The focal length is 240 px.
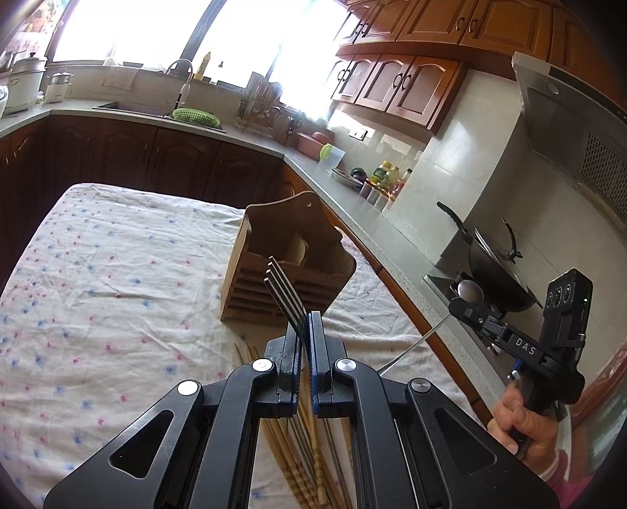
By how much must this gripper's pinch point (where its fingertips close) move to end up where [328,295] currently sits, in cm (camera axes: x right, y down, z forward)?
(3.6, 1.6, 18.9)

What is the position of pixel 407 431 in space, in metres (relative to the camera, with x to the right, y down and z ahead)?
(0.035, 0.057, 0.058)

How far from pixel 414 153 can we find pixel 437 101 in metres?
0.427

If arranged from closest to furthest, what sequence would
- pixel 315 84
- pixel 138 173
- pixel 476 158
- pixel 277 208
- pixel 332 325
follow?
pixel 277 208 → pixel 332 325 → pixel 476 158 → pixel 138 173 → pixel 315 84

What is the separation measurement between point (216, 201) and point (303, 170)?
1.744 feet

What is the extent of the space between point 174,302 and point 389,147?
1.467 m

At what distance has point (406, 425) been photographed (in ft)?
0.201

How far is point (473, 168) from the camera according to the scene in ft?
2.247

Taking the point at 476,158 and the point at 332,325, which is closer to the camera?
the point at 332,325

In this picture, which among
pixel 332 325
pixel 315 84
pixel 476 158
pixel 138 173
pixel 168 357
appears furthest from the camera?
pixel 315 84

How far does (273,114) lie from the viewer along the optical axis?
4.574 ft

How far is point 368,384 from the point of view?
0.235 feet

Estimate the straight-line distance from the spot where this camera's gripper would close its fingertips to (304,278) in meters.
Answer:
0.160

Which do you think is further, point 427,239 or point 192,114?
point 192,114

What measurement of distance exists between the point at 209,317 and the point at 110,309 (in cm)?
13.6

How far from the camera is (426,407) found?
0.058m

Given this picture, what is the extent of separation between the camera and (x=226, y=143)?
1.105 meters

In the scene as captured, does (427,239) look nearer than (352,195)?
Yes

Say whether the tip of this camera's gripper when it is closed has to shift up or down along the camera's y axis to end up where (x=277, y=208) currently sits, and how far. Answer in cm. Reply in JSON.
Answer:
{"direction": "up", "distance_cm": 9.6}

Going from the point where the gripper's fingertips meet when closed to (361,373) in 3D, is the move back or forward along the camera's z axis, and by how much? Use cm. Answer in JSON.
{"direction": "back", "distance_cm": 5.3}

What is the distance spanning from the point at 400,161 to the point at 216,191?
3.490 ft

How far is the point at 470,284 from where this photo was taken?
214 millimetres

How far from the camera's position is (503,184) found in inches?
25.11

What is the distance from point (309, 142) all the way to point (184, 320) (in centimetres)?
155.8

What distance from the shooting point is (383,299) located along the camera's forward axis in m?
0.541

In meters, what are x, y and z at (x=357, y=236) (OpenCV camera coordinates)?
(0.173, -0.065, 0.735)

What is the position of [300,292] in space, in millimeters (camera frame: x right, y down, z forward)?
(-1, 45, 305)
